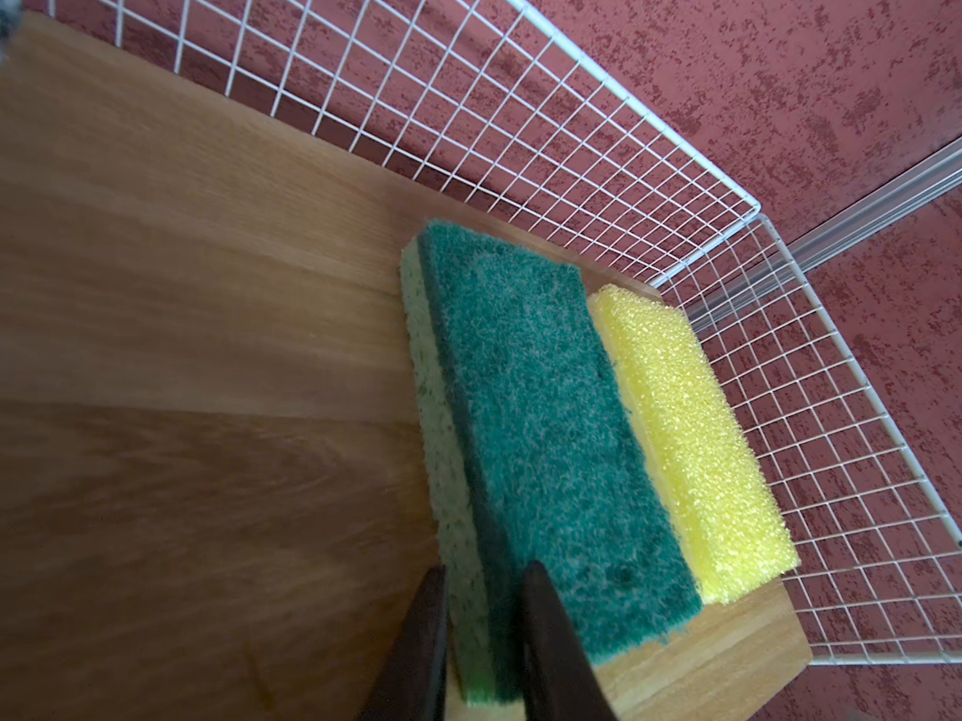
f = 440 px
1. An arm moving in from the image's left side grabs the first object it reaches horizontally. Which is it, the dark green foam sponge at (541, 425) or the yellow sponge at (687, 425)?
the dark green foam sponge
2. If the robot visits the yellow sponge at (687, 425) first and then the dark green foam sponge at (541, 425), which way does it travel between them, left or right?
left
